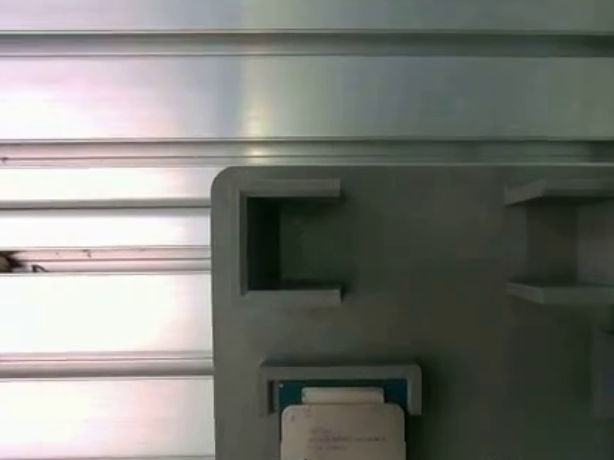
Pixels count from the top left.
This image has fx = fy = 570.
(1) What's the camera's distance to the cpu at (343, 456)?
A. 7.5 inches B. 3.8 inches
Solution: A
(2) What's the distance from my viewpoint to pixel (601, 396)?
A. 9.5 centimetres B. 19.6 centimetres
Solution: B
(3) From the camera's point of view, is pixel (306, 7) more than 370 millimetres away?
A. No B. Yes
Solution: A
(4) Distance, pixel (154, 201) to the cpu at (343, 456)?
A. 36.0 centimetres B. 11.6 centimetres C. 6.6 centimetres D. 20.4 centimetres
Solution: B
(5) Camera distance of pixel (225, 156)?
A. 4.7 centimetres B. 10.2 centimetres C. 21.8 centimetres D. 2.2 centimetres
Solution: C
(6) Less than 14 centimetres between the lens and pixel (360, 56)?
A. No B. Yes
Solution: A
